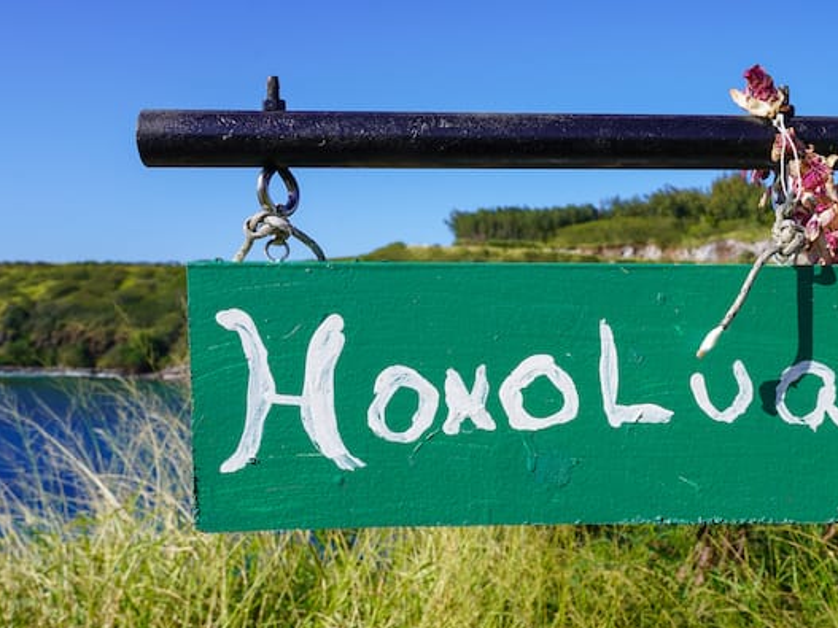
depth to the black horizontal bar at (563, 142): 97.9 cm.
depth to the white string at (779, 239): 97.8 cm.
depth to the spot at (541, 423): 99.2 cm.
